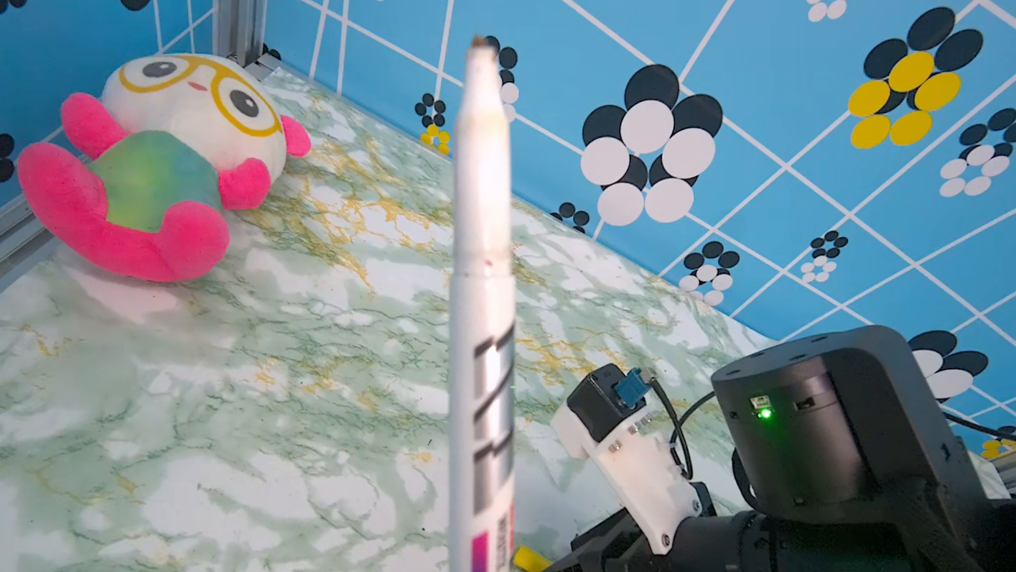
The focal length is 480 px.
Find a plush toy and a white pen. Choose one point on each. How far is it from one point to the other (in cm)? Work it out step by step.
Plush toy: at (185, 141), depth ≈ 32.8 cm
White pen: at (482, 251), depth ≈ 6.6 cm
Offset in the image plane ≈ 22.9 cm
Depth offset = 32.8 - 6.6 = 26.2 cm
Straight-line distance = √(offset in the image plane² + depth offset²) = √(22.9² + 26.2²) = 34.8 cm
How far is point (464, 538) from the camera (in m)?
0.068
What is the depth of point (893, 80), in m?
0.463
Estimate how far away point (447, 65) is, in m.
0.535
